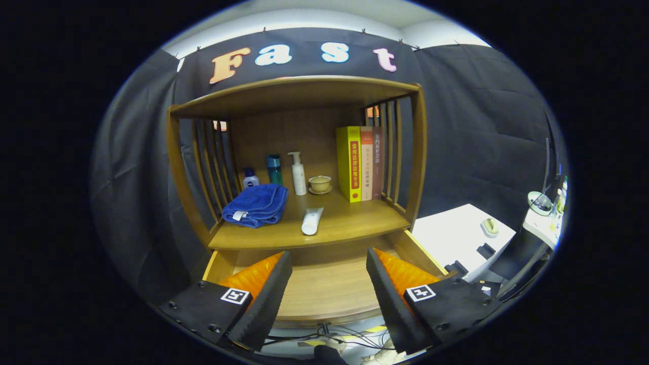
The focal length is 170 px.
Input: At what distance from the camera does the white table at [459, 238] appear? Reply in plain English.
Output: Measured from the camera, the white table at [459, 238] is 49 cm away.
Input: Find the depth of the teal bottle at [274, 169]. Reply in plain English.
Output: In camera coordinates, the teal bottle at [274, 169] has a depth of 59 cm.
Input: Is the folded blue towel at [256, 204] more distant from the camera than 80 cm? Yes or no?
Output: No.
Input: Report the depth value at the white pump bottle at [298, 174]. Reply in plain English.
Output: In this image, the depth of the white pump bottle at [298, 174] is roughly 61 cm.
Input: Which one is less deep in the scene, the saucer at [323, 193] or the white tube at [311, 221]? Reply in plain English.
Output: Of the saucer at [323, 193] and the white tube at [311, 221], nearest the camera position is the white tube.
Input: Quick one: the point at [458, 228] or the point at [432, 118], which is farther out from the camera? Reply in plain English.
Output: Between the point at [432, 118] and the point at [458, 228], the more distant from the lens is the point at [432, 118].
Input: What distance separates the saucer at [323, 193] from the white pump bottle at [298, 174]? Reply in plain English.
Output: Measured point to point, the saucer at [323, 193] and the white pump bottle at [298, 174] are 13 cm apart.
